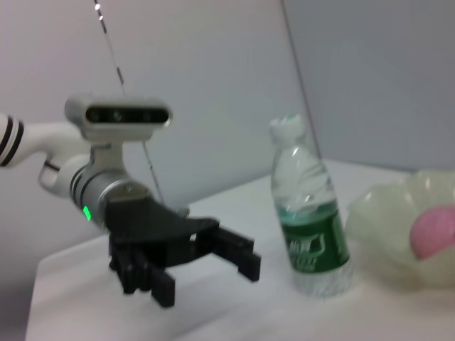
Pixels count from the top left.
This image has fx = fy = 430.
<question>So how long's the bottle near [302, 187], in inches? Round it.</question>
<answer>7 in</answer>
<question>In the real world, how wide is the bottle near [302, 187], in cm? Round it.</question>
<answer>6 cm</answer>
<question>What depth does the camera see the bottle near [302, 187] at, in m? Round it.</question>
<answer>0.40 m</answer>
